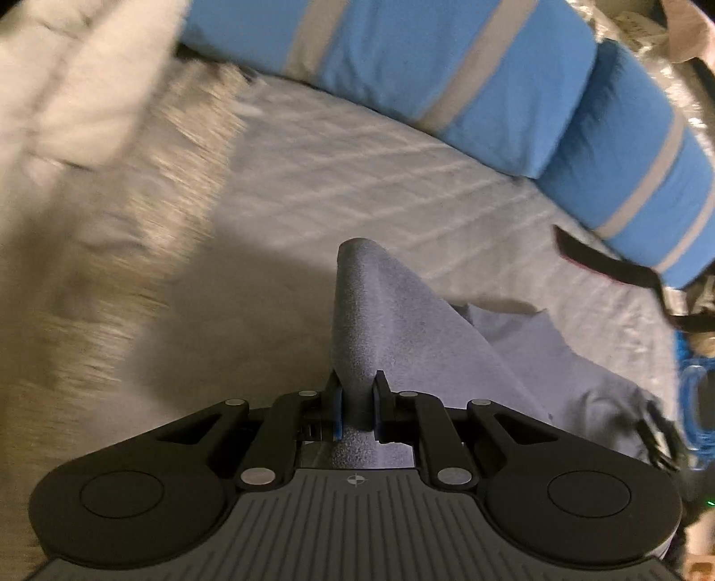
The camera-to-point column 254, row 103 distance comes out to 35 cm.
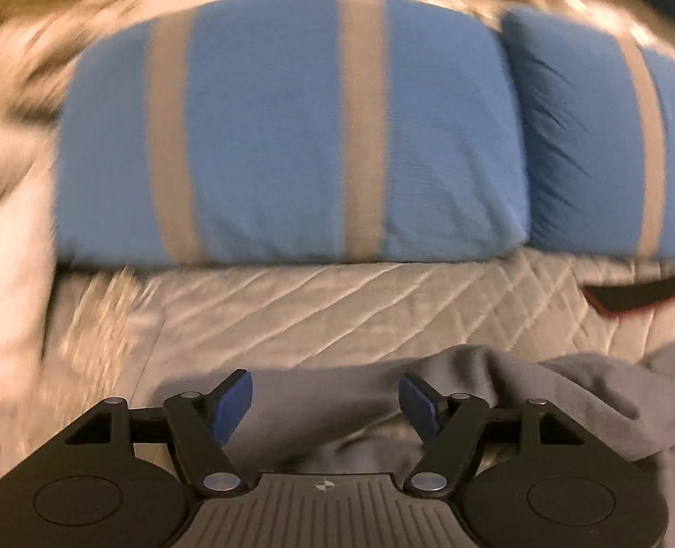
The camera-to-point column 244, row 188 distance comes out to 35 cm.
